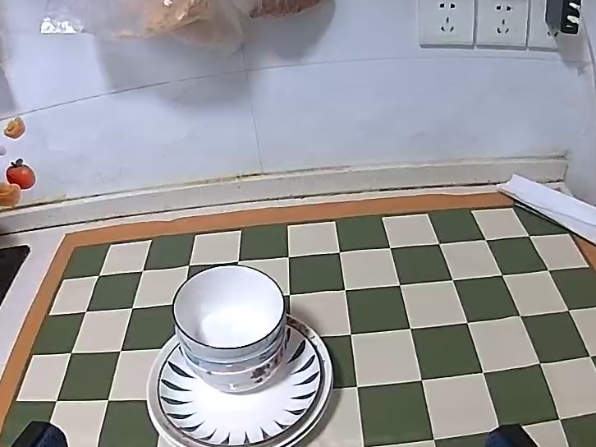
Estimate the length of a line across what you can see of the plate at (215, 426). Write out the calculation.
Physical size ≈ 19.3 cm
Edge pixels: (150, 411), (331, 379)
Size in the image = √((331 - 150)² + (411 - 379)²) = 184 px
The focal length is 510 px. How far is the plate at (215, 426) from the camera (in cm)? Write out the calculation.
Depth = focal length × physical size / size in the image = 510 × 19.3 / 184 = 53.5 cm
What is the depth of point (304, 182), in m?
0.829
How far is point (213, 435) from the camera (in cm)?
50.3
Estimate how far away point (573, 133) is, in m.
0.744
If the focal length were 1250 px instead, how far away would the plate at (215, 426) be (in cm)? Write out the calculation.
Depth = focal length × physical size / size in the image = 1250 × 19.3 / 184 = 131.1 cm
